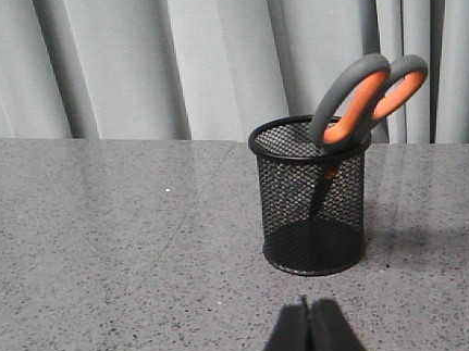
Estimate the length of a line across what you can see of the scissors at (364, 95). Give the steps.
Real size ≈ 7.4 cm
Opposite edges: (316, 144), (405, 55)
Apparent size = sqrt((405 - 316)^2 + (144 - 55)^2) = 126 px
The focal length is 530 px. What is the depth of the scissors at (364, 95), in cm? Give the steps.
Depth = focal length * real size / apparent size = 530 * 7.4 / 126 = 31.1 cm
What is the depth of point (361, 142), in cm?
36.3
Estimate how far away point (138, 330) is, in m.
0.347
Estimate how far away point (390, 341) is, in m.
0.329
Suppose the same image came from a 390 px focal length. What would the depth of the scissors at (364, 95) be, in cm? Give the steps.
Depth = focal length * real size / apparent size = 390 * 7.4 / 126 = 22.9 cm
